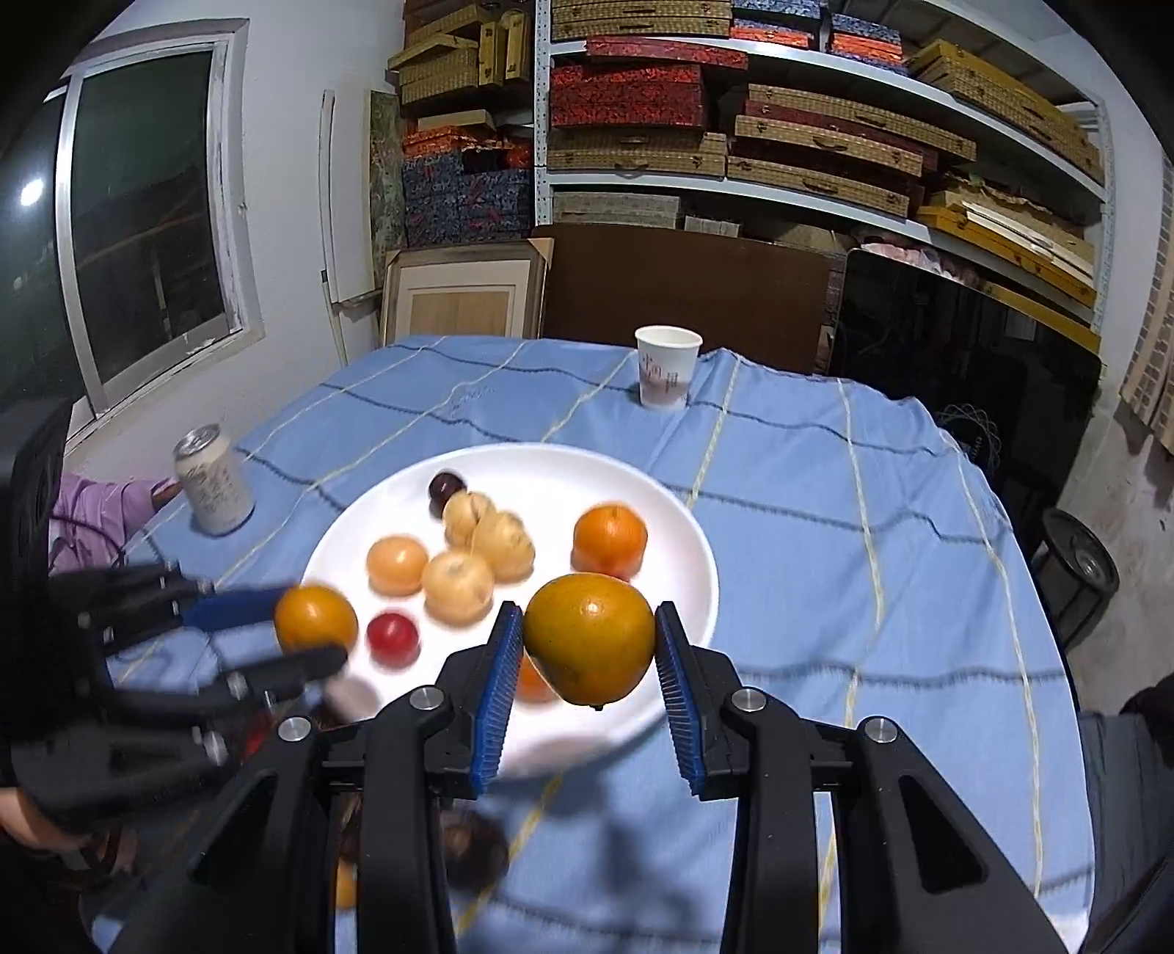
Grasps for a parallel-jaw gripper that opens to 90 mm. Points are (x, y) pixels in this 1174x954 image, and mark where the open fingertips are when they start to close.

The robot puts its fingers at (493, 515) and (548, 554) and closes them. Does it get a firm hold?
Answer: No

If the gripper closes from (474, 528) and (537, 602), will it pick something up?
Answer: No

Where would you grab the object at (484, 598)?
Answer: [[425, 619], [540, 554]]

